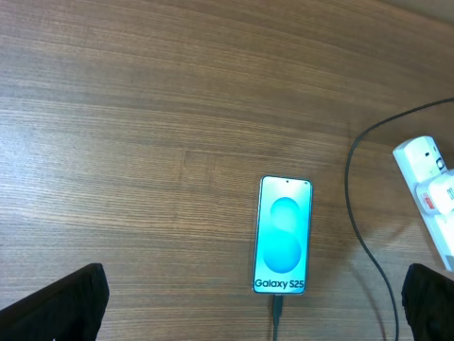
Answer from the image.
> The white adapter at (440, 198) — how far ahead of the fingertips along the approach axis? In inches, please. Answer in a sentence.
Along where the gripper points, the separation between its tips and the white adapter at (440, 198) is 11.0 in.
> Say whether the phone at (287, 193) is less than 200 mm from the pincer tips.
Nope.
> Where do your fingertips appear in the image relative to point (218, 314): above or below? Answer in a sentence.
In the image, the fingertips are above point (218, 314).
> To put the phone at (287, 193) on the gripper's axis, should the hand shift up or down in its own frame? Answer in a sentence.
In the tool frame, the vertical direction toward the phone at (287, 193) is down.
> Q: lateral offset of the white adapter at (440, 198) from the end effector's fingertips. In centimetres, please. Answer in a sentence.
To line the gripper up with the white adapter at (440, 198), it needs to move 24.3 cm right.
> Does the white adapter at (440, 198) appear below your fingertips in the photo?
Nope.
